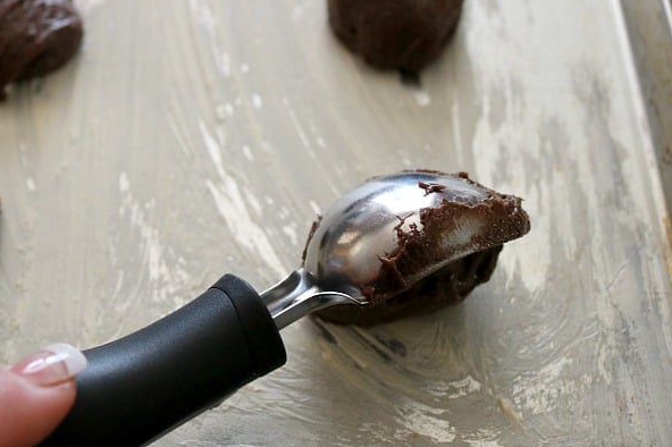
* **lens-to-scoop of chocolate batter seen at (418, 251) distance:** 36.6 cm
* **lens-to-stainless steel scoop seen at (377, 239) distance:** 37.1 cm
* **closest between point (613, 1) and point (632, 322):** Point (632, 322)
